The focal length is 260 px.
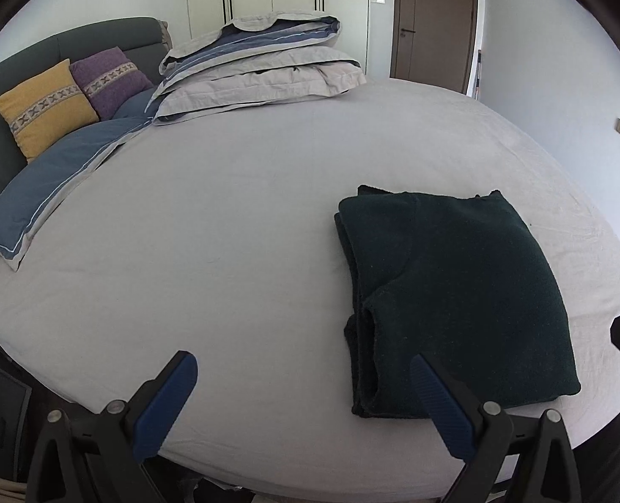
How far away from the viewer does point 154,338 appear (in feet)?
0.670

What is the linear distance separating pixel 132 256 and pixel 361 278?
28.2 centimetres

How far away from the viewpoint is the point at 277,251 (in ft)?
0.910

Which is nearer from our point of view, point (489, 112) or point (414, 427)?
point (414, 427)

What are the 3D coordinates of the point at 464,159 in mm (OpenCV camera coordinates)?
(327, -204, 460)

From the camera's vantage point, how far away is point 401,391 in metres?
0.154

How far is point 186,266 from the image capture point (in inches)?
10.48

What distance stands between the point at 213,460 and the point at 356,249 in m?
0.228

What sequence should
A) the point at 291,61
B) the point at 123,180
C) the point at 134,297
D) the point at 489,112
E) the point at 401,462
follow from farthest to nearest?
the point at 489,112 > the point at 291,61 > the point at 123,180 > the point at 134,297 > the point at 401,462

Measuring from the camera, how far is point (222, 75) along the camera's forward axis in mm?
701

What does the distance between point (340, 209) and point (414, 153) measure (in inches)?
10.54

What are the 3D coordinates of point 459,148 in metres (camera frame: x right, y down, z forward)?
(0.347, -0.247, 0.501)

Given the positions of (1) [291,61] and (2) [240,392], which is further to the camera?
(1) [291,61]

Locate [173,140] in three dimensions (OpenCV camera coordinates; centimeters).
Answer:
(-35.8, -30.5, 58.3)

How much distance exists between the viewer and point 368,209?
0.981ft

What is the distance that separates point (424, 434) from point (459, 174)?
0.430 m

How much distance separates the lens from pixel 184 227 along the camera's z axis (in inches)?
12.41

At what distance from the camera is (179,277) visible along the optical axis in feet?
0.837

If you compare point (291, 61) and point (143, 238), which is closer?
point (143, 238)

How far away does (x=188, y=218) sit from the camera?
0.327 metres

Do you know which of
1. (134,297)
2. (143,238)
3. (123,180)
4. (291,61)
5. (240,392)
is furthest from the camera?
(291,61)

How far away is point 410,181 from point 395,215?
0.427 feet

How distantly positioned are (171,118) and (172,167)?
1.436 ft
